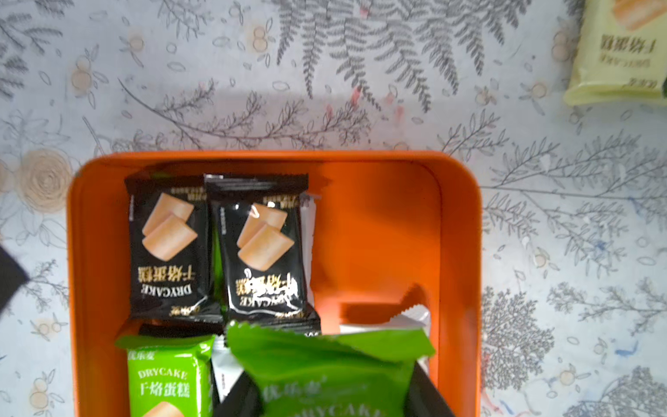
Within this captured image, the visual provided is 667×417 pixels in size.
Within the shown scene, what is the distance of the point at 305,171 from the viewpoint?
18.1 cm

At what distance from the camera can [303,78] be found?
18.0 centimetres

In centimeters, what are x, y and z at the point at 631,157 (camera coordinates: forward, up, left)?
(17.6, 2.9, -18.0)

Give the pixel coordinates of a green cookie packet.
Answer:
[326,413]

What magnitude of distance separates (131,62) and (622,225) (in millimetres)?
317

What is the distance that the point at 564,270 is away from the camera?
0.182m

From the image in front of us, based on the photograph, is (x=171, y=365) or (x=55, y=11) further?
(x=55, y=11)

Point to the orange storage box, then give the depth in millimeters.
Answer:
[74, 304], 133 millimeters

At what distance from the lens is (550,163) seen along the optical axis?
0.583 ft

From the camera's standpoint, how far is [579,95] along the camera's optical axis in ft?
0.542

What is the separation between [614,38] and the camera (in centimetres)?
15.9

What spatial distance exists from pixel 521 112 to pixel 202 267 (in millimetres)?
204

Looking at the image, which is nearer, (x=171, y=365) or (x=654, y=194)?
(x=171, y=365)

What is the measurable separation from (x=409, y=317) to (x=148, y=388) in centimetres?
15.0

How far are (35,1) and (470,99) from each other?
0.275 m

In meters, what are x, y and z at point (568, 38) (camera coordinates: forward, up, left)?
(0.173, 0.094, -0.140)

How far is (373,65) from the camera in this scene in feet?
0.583

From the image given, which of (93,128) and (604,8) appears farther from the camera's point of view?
(93,128)

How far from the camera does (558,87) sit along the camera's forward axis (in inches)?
6.90
